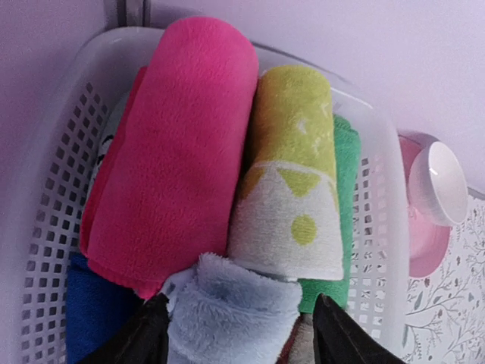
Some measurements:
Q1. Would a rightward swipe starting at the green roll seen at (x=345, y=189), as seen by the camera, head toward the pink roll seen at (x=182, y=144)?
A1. No.

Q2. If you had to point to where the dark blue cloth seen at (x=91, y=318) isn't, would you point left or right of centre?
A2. Right.

